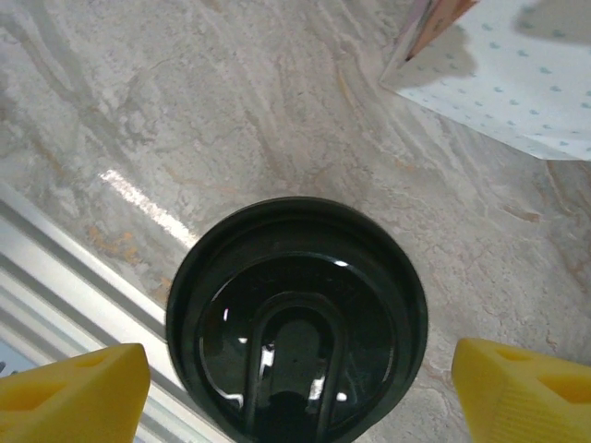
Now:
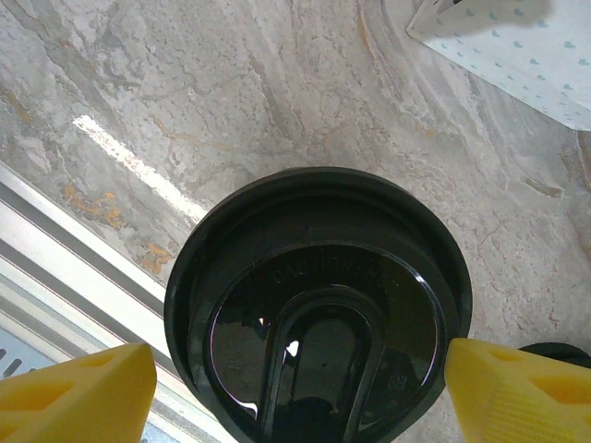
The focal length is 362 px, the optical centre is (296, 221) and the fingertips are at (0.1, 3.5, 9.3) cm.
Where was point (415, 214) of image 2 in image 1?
[370, 232]
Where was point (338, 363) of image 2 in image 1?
[306, 359]
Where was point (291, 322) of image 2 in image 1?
[265, 322]
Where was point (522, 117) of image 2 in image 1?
[492, 151]
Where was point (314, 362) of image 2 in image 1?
[286, 358]
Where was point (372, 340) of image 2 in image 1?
[335, 339]
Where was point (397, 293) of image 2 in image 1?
[352, 296]
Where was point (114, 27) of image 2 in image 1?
[134, 94]
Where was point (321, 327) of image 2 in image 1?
[290, 326]
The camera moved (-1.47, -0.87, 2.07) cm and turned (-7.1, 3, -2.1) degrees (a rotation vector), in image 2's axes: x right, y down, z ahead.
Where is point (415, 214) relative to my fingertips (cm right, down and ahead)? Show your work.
Same point in image 1: (370, 232)
Lens distortion: small
Corrected for the turn = (370, 232) rotated by (7.1, -3, 2.1) degrees = (351, 189)
Parallax in x = 351 − 415 = -64 px
Pixels from centre = 351 − 296 = 55 px
Depth = (focal length × move right − pixels from centre × move ahead) / parallax = (362 × (-1.47) − 55 × 2.07) / (-64) = (-532.14 − 113.85) / (-64) = -645.99 / (-64) = 10.1 cm
Right of the camera = (x − centre x) × depth / focal length = (415 − 296) × 10.1 / 362 = 3.3 cm
Down from the camera = (y − centre y) × depth / focal length = (214 − 221) × 10.1 / 362 = -0.2 cm
From the fingertips = (right, down, depth) − fingertips = (3.3, -0.2, 10.1) − (0.1, 3.5, 9.3) = (3.2, -3.7, 0.8) cm
Is that point where the fingertips would close? no
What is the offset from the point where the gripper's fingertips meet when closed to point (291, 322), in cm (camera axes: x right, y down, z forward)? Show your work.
Same point in image 1: (265, 322)
Lens distortion: small
Corrected for the turn = (265, 322) rotated by (7.1, -3, 2.1) degrees = (244, 274)
Parallax in y = 274 − 322 = -48 px
Pixels from centre = 274 − 221 = 53 px
Depth = (focal length × move down − pixels from centre × move ahead) / parallax = (362 × (-0.87) − 53 × 2.07) / (-48) = (-314.94 − 109.71) / (-48) = -424.65 / (-48) = 8.8 cm
Right of the camera = (x − centre x) × depth / focal length = (291 − 296) × 8.8 / 362 = -0.1 cm
Down from the camera = (y − centre y) × depth / focal length = (322 − 221) × 8.8 / 362 = 2.5 cm
From the fingertips = (right, down, depth) − fingertips = (-0.1, 2.5, 8.8) − (0.1, 3.5, 9.3) = (-0.2, -1.0, -0.5) cm
Is that point where the fingertips would close? maybe
